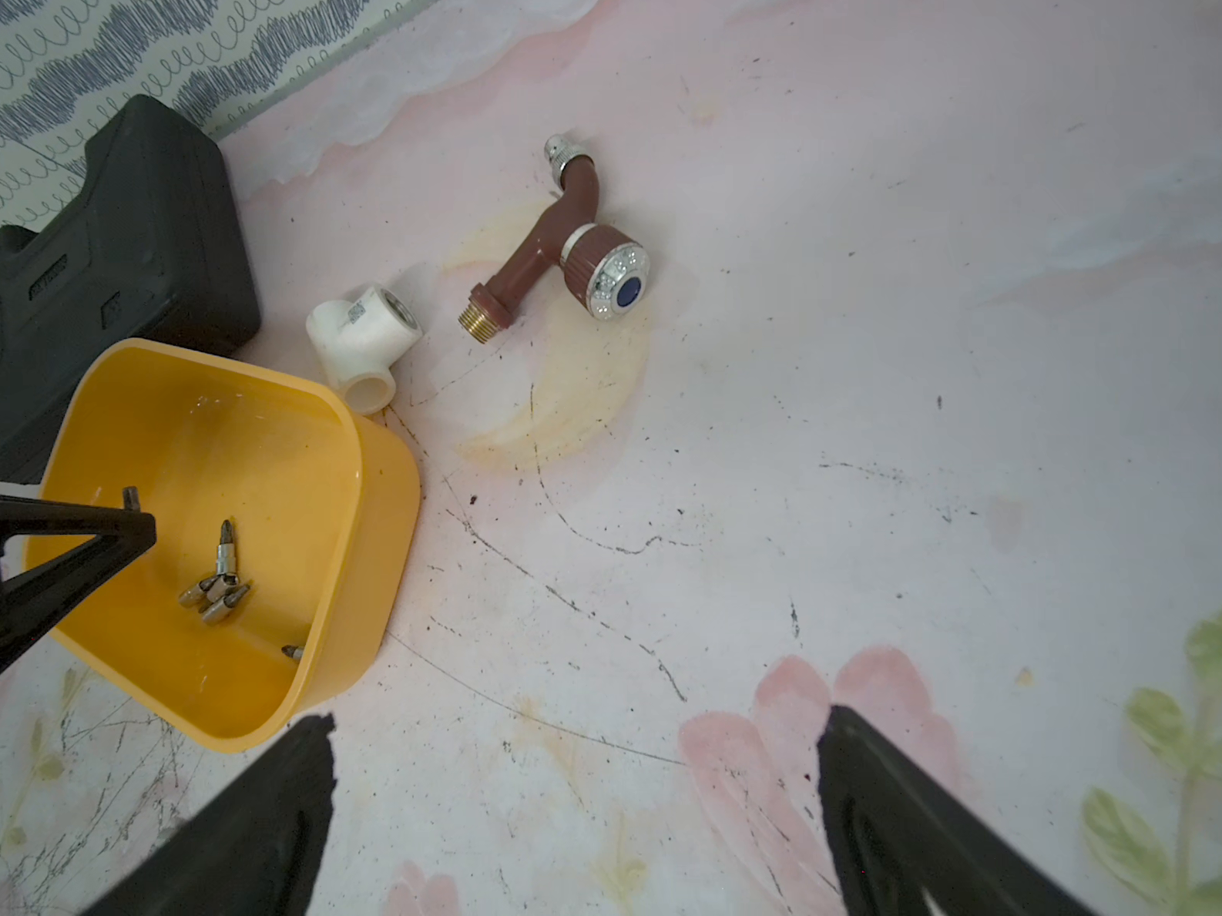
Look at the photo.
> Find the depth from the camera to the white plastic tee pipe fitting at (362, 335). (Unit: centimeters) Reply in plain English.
The range from the camera to the white plastic tee pipe fitting at (362, 335) is 29.0 cm.
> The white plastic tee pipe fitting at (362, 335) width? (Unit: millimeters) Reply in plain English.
The real-world width of the white plastic tee pipe fitting at (362, 335) is close to 59 mm.
